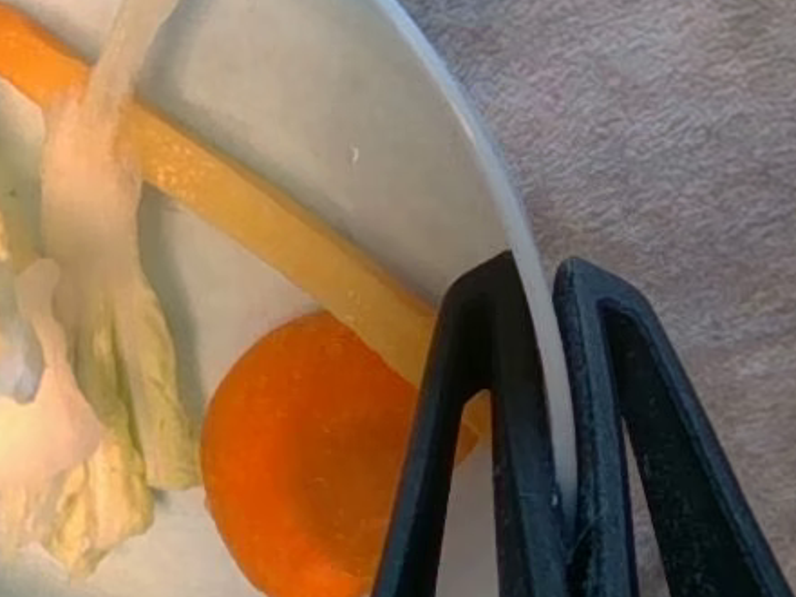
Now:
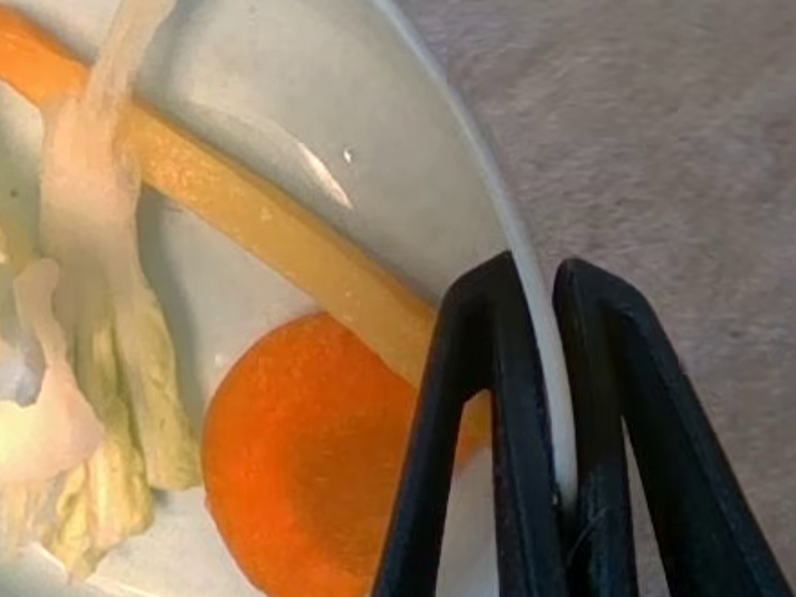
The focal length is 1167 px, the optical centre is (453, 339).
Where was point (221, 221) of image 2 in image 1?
moved
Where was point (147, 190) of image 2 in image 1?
moved
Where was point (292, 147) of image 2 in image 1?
moved
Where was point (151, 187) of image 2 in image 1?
moved
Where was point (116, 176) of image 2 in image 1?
moved
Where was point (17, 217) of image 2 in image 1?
moved
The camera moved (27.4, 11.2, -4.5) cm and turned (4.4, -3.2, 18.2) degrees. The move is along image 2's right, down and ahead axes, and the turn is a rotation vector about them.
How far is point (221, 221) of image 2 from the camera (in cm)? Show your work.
In image 1: it moved, so can't triangulate
Depth by eye ~ 14.2 cm
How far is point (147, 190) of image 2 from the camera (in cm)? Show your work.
In image 1: it moved, so can't triangulate
Depth by eye ~ 15.0 cm
